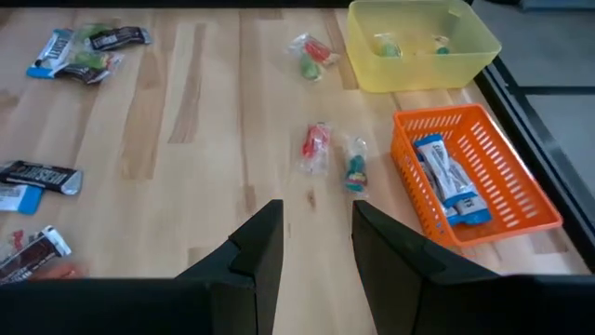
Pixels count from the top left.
lateral correction for the orange basket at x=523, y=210: Right
tool tip to the orange basket along axis: 17.3 cm
